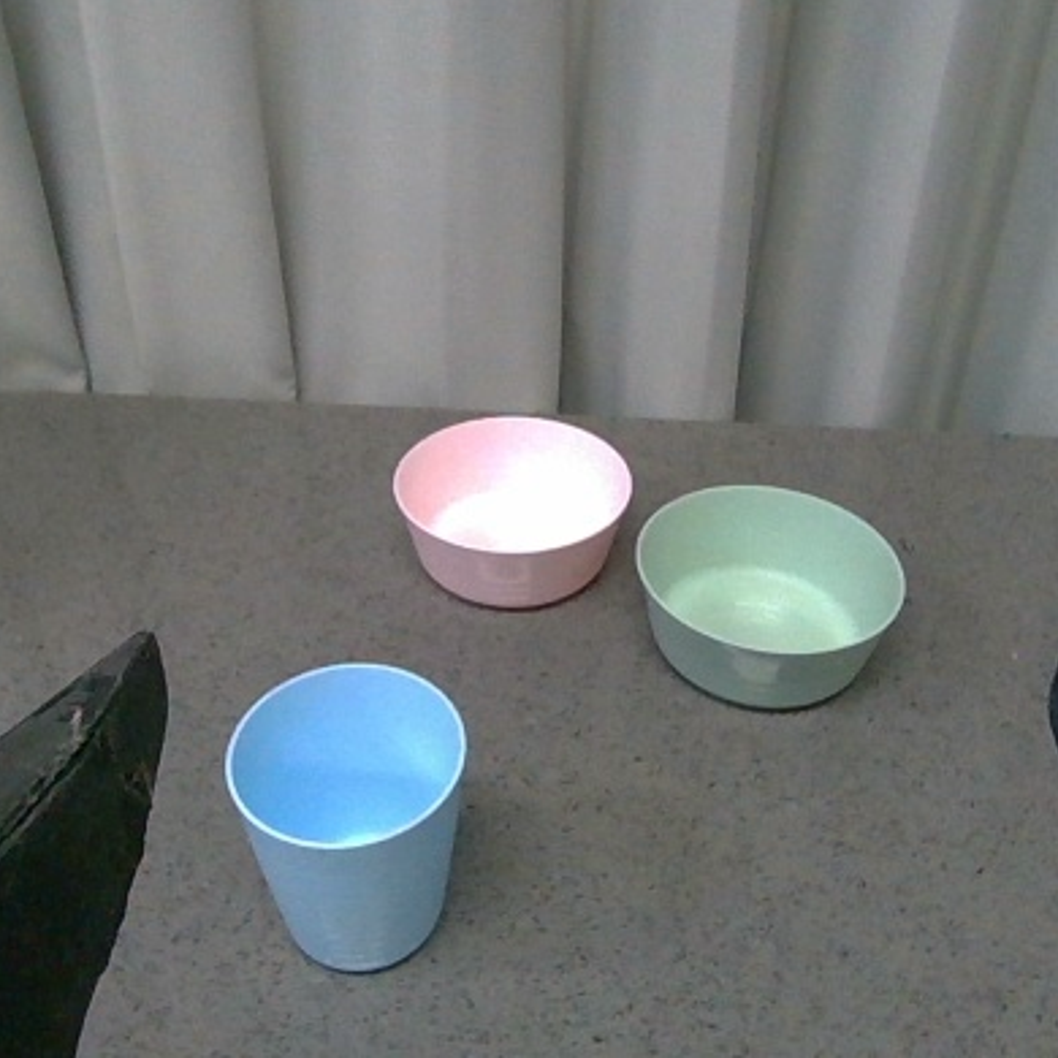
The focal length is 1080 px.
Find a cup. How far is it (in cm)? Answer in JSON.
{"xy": [348, 758], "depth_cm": 39.7}
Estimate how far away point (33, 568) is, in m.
0.56
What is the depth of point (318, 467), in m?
0.64
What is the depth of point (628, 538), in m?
0.58
